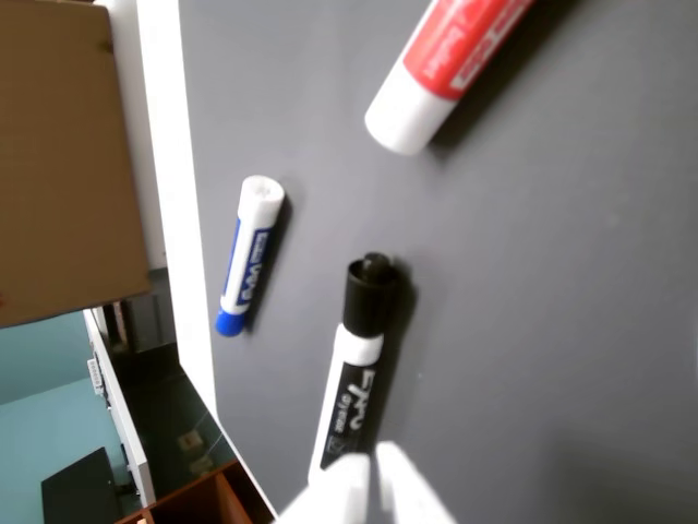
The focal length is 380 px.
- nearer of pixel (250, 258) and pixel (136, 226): pixel (250, 258)
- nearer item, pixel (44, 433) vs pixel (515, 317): pixel (515, 317)
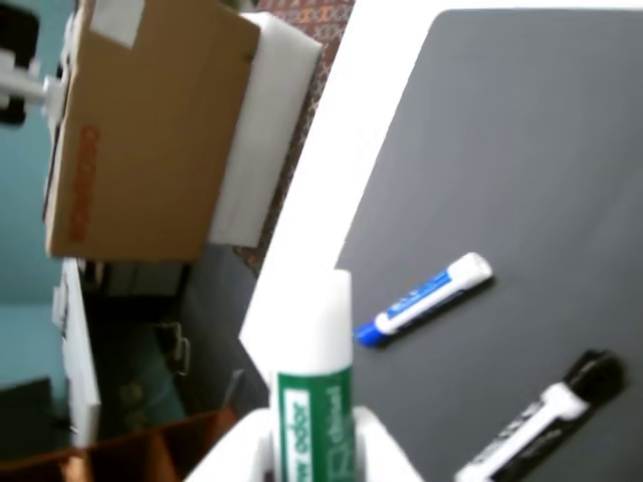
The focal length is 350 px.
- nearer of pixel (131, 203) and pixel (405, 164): pixel (405, 164)
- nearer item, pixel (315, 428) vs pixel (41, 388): pixel (315, 428)
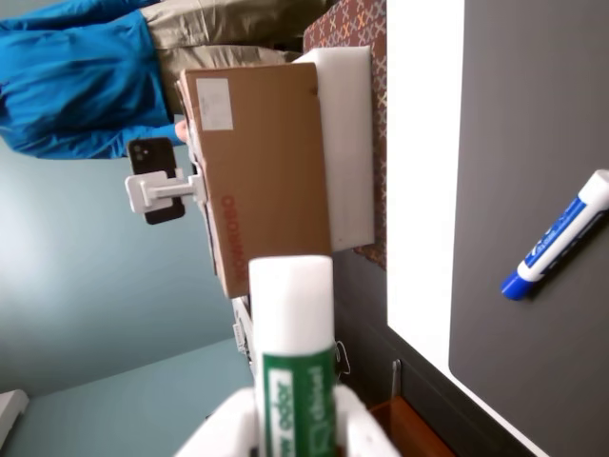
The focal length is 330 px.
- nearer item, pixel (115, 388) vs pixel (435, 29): pixel (435, 29)
